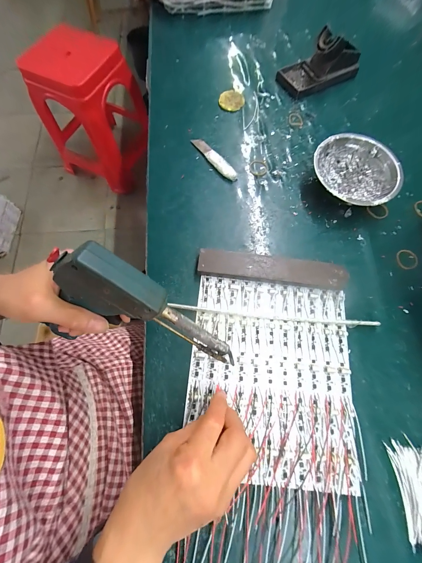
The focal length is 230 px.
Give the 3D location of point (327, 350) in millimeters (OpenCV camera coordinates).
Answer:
(148, 88, 298)

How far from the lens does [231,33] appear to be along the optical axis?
0.49 meters

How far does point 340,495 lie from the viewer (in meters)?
0.25

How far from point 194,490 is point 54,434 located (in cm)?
14.9

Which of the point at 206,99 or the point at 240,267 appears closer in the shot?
the point at 240,267

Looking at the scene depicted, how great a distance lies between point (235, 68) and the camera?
0.45 metres

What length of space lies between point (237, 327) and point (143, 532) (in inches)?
7.81

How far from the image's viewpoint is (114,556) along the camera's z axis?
0.17 metres

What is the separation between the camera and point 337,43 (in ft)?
1.30

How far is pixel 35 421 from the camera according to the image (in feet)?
0.73

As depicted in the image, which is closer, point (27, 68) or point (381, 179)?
point (381, 179)

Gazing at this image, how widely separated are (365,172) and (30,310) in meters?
0.48

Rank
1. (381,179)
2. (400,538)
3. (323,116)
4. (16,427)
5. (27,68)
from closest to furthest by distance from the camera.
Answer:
(16,427)
(400,538)
(381,179)
(323,116)
(27,68)

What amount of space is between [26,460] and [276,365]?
0.27 meters

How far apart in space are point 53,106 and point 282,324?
165.2cm

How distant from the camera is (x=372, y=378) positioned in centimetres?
29.3

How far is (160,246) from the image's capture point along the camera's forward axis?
1.117 feet

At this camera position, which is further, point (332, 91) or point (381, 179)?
point (332, 91)

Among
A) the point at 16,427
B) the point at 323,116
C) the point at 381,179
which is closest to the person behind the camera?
the point at 16,427

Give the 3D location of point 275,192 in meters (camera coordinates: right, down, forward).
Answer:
(0.101, -0.140, 0.370)

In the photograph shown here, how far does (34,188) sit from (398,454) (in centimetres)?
190.6

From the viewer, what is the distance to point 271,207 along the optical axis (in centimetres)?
36.0

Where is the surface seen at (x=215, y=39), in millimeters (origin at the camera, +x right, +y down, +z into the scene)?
(9, -495, 479)
